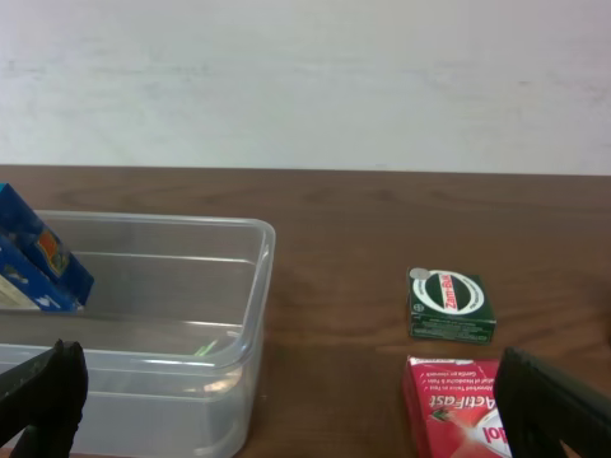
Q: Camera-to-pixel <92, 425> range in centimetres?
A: 22.5 centimeters
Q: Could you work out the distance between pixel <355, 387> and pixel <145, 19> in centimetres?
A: 48.9 centimeters
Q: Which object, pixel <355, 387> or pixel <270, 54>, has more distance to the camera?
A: pixel <270, 54>
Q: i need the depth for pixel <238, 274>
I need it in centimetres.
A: 30.9 centimeters
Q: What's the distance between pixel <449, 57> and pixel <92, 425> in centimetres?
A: 53.7 centimeters
